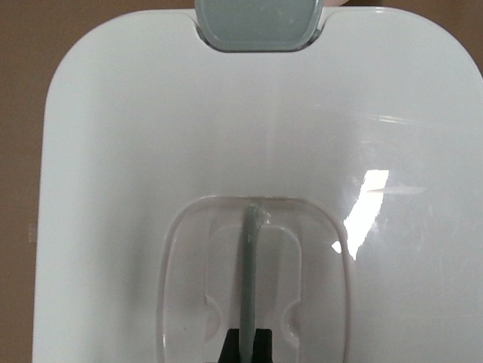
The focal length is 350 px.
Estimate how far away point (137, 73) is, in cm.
18.3
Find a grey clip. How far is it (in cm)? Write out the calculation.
Position in the image: (234, 26)
Edges: (199, 25), (316, 25)
Apparent span = 316 - 199 = 117 px
Actual span ≈ 5.9 cm
Depth = focal length * actual span / apparent span = 350 * 5.9 / 117 = 17.6 cm
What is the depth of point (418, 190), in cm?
18.4
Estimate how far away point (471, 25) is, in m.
0.584
